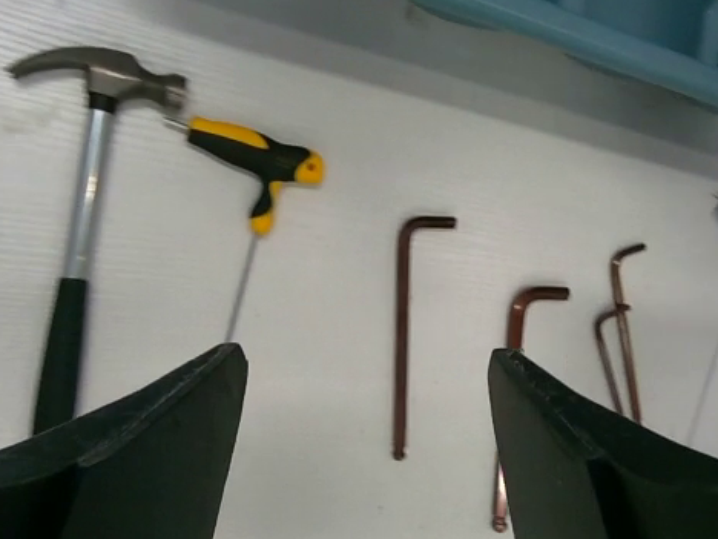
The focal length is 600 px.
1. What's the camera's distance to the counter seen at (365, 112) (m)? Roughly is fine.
Somewhere near 0.37 meters.
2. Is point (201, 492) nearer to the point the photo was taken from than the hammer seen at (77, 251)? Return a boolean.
True
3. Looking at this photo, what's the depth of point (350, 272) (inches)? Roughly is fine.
Close to 15 inches.
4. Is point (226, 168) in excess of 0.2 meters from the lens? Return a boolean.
True
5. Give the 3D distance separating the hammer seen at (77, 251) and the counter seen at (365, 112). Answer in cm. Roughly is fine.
They're about 18 centimeters apart.
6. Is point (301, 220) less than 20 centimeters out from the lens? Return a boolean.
False
